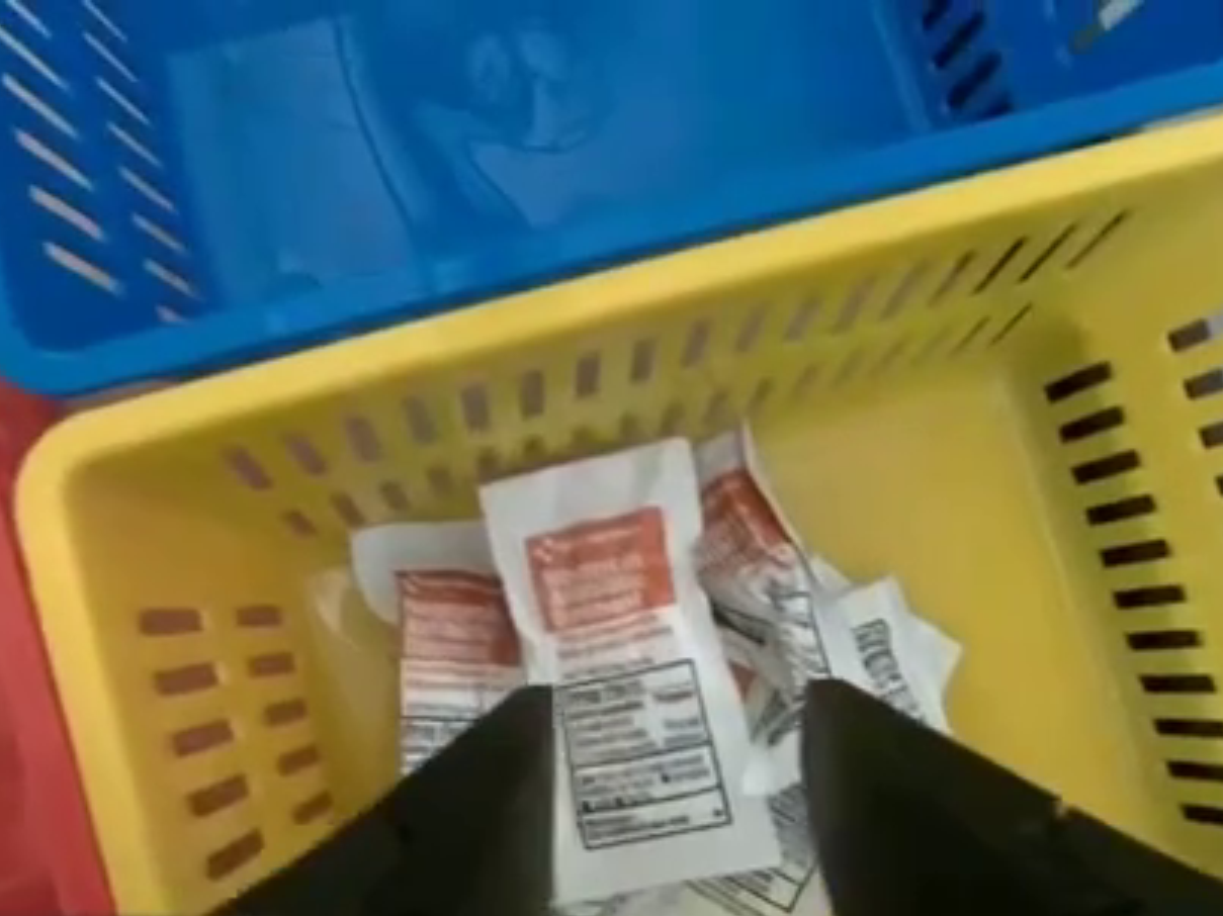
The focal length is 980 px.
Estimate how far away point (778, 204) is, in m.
0.106
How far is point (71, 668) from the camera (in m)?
0.097
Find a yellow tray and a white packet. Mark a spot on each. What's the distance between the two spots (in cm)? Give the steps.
Yellow tray: at (1057, 359), depth ~ 15.4 cm
White packet: at (593, 520), depth ~ 14.2 cm
Gap across the image ~ 7.8 cm
Depth gap = 15.4 - 14.2 = 1.2 cm
Distance = sqrt(gap across the image**2 + depth gap**2) = sqrt(7.8**2 + 1.2**2) = 7.9 cm
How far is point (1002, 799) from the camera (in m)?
0.074
